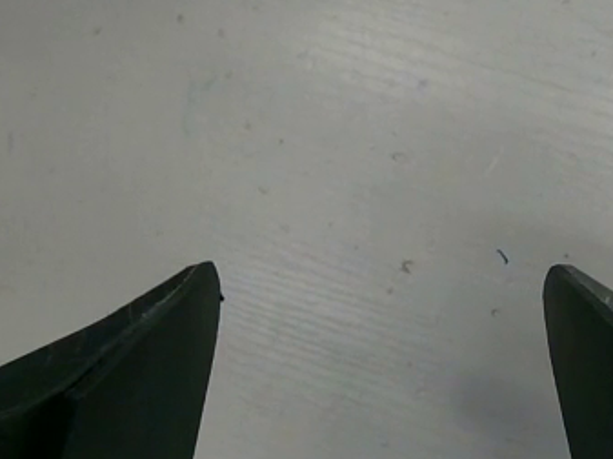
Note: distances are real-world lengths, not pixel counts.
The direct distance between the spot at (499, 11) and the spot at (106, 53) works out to 14.8 centimetres.
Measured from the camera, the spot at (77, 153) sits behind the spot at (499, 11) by 6.2 centimetres.
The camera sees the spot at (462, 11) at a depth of 22.5 centimetres.
